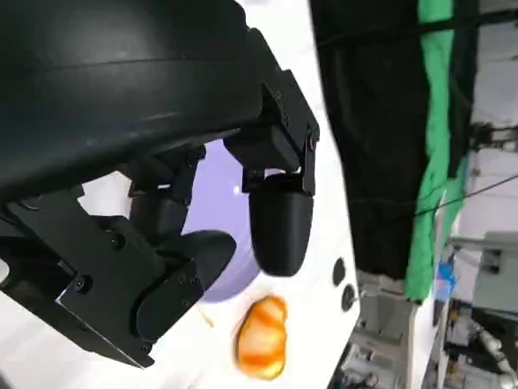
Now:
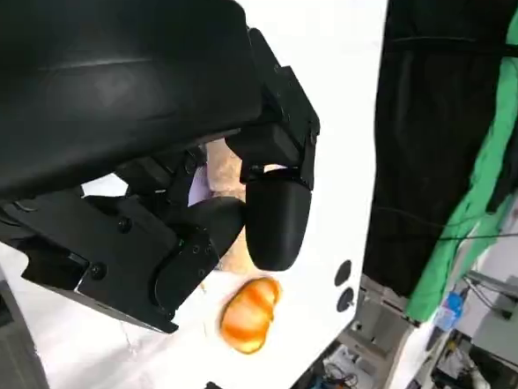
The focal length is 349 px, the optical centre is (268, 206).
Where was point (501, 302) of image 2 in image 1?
[487, 259]
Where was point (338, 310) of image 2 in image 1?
[344, 309]
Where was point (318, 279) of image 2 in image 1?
[318, 283]
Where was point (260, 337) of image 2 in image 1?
[280, 358]
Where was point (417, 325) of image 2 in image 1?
[419, 303]
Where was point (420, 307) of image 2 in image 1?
[417, 285]
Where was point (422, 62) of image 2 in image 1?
[352, 56]
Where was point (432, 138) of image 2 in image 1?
[382, 123]
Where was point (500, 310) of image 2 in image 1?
[488, 266]
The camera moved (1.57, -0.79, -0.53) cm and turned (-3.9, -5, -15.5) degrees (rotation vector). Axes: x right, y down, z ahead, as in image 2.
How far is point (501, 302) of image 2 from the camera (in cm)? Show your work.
In image 1: (487, 259)
Lens distortion: small
Corrected for the turn = (487, 259) rotated by (3.9, 5, 15.5) degrees = (508, 301)
Parallax in x = 508 - 501 = 7 px, too small to triangulate
Estimated depth ≈ 129.1 cm
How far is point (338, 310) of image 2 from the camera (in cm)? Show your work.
In image 1: (344, 309)
Lens distortion: small
Corrected for the turn = (344, 309) rotated by (3.9, 5, 15.5) degrees = (347, 306)
Parallax in x = 347 - 338 = 9 px, too small to triangulate
Estimated depth ≈ 70.6 cm
